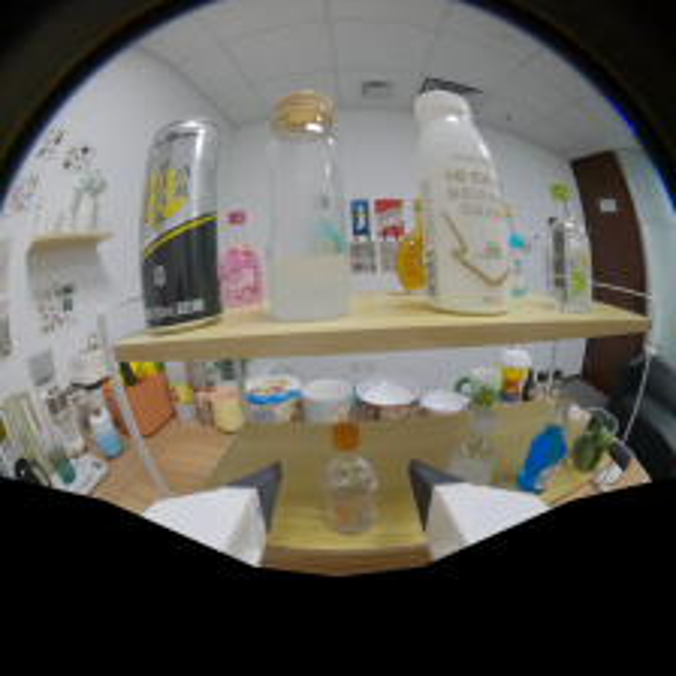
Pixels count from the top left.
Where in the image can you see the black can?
(x=182, y=227)

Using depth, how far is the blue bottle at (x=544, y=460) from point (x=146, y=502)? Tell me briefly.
Somewhere around 59.7 cm.

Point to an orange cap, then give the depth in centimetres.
(x=345, y=436), 15.7 cm

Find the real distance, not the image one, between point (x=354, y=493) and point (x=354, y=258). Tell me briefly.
Roughly 185.1 cm in a straight line.

